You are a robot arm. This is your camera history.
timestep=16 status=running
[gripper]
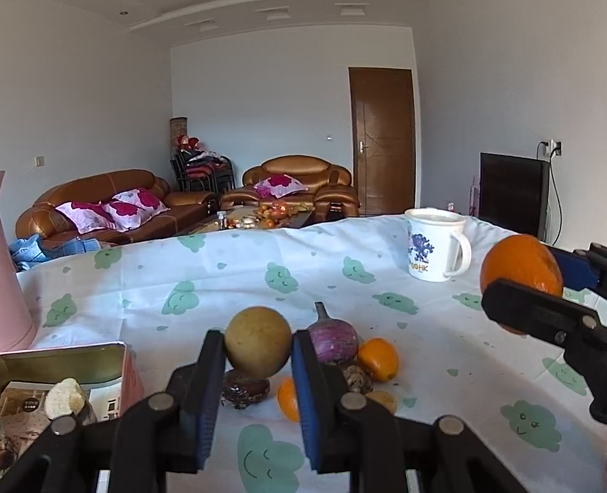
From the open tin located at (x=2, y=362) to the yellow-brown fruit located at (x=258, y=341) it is 0.28 m.
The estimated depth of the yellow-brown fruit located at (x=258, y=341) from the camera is 0.11 m.
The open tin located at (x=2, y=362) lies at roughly 0.18 m from the camera.
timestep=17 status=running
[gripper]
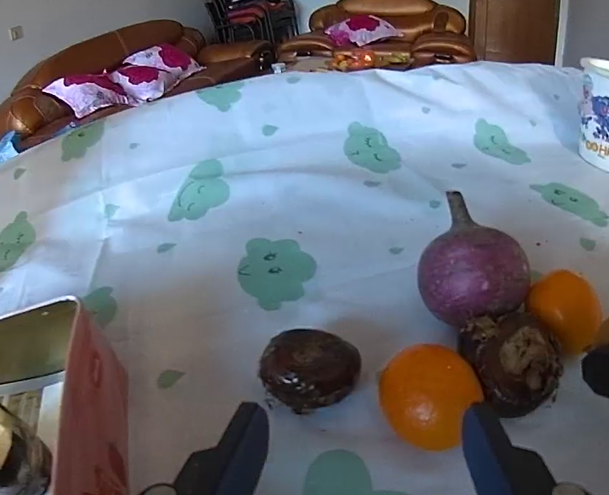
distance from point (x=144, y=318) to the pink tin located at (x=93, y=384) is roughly 0.07 m
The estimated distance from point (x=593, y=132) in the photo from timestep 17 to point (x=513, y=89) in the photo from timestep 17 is 0.10 m.
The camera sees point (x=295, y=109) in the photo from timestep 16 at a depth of 4.16 m.
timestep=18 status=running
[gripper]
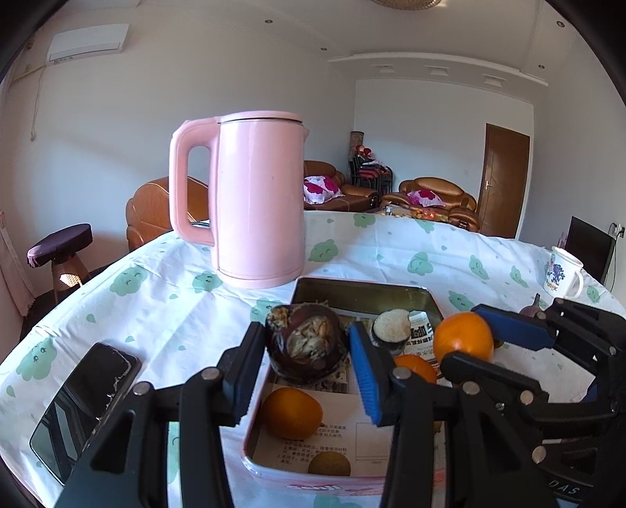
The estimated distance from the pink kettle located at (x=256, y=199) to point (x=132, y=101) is 2.30 m.
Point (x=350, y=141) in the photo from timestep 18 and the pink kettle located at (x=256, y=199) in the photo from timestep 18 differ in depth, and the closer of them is the pink kettle located at (x=256, y=199) in the photo from timestep 18.
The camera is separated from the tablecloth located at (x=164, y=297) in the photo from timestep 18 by 0.27 m.
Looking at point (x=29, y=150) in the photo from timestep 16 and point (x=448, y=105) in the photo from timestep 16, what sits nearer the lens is point (x=29, y=150) in the photo from timestep 16.
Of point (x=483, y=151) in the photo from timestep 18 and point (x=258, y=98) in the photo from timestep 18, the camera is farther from point (x=483, y=151) in the photo from timestep 18.
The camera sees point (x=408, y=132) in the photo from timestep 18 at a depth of 3.57 m.
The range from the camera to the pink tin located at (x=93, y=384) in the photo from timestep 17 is 0.15 m.
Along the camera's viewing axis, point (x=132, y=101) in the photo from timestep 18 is 1.31 m out.
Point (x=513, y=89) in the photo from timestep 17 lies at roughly 0.39 m from the camera.
